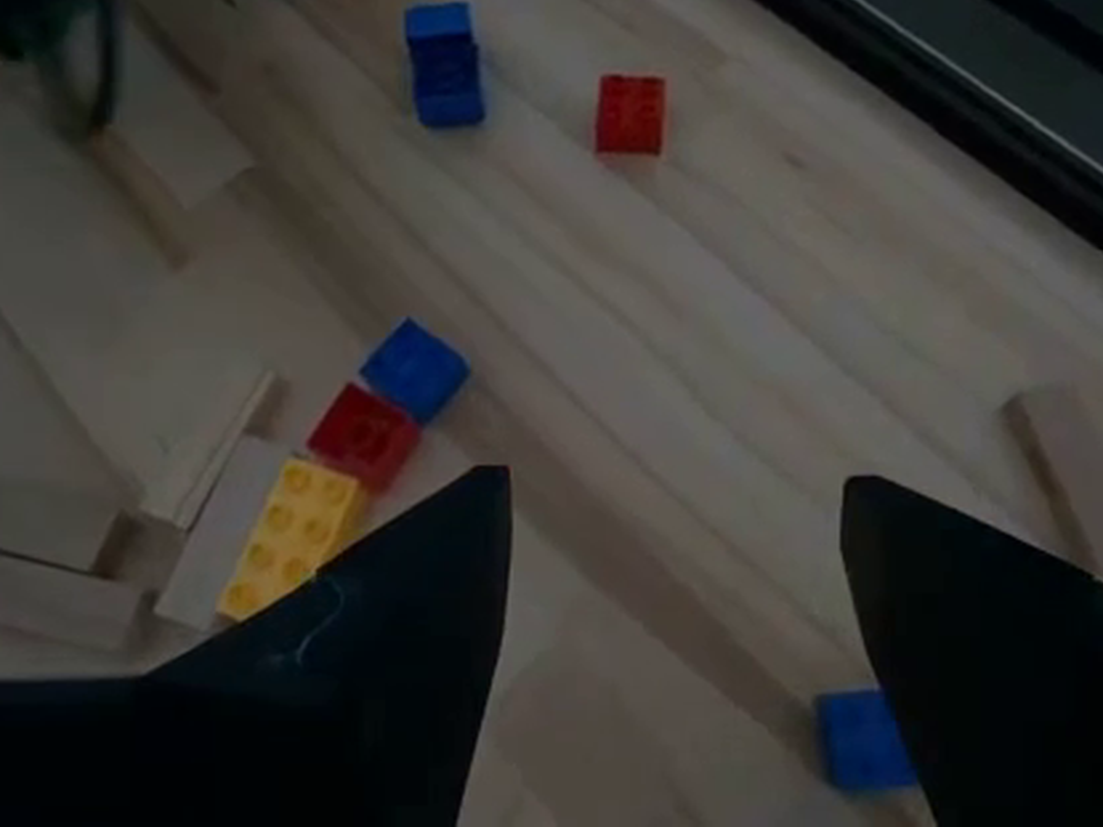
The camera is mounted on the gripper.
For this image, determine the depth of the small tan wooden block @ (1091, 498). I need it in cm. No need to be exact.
34
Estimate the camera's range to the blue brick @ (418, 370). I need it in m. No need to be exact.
0.36
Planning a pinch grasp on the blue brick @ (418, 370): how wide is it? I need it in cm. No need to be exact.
4
